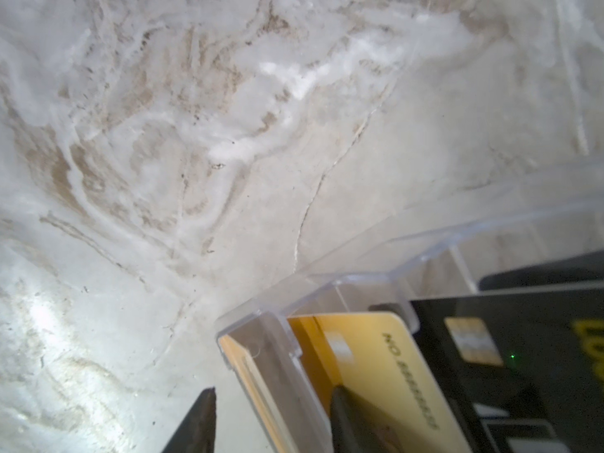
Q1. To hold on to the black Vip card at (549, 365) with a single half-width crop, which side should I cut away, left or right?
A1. left

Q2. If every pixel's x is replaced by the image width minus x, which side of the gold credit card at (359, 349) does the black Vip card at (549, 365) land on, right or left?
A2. left

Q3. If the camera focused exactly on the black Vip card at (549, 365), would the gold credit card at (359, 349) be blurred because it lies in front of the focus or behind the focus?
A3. behind the focus

